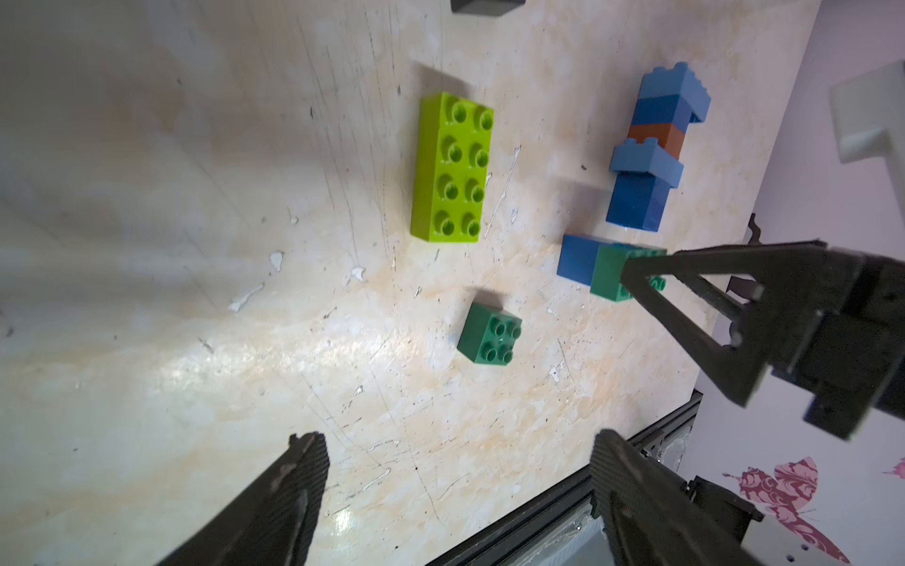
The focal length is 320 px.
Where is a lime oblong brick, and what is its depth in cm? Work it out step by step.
Location: (453, 166)
Edges: (416, 165), (487, 171)
Span in the image = √((487 − 416)² + (171 − 165)²) = 71 px
Real span ≈ 3.5 cm
Depth = focal length × real span / span in the image = 320 × 3.5 / 71 = 15.8 cm
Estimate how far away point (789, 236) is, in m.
0.57
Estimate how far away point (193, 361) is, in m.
0.12
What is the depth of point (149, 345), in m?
0.11
